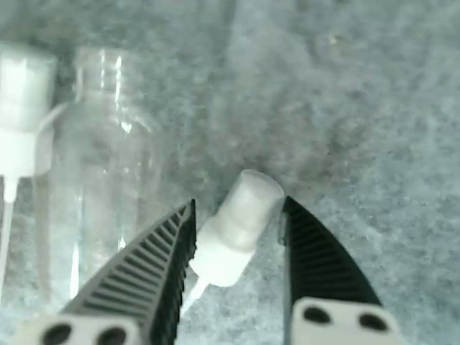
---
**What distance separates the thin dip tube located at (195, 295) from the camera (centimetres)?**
15.6 centimeters

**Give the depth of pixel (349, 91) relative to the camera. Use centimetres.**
11.5 centimeters

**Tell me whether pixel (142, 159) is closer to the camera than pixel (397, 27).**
Nope

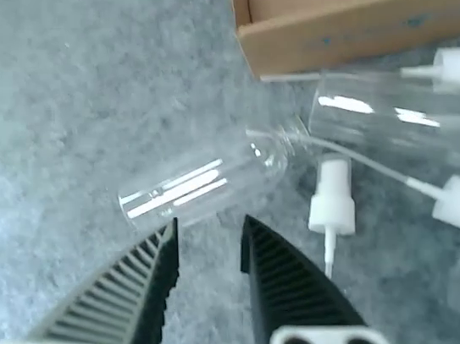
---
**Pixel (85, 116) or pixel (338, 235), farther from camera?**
Pixel (85, 116)

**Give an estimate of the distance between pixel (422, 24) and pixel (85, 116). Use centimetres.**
24.1 centimeters

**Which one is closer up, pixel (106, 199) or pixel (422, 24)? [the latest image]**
Pixel (422, 24)

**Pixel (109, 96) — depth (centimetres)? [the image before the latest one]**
12.5 centimeters

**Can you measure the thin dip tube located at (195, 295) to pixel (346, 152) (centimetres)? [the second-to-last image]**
9.6 centimeters

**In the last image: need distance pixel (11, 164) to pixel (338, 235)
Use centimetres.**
26.3 centimeters

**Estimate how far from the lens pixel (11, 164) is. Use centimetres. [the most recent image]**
31.1 centimeters

